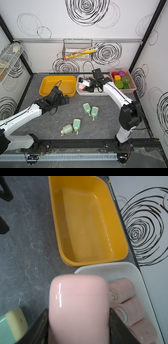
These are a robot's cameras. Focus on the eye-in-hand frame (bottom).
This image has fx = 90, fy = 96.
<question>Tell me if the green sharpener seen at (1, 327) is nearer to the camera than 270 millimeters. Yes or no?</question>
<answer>yes</answer>
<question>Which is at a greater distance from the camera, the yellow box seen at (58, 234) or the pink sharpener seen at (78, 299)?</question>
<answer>the yellow box</answer>
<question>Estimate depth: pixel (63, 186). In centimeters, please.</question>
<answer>38.9 centimeters</answer>
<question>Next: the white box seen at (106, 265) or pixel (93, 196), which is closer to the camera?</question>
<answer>the white box seen at (106, 265)</answer>
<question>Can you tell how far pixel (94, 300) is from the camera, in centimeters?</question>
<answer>8.0 centimeters</answer>
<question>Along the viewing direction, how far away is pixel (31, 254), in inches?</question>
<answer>11.3 inches</answer>
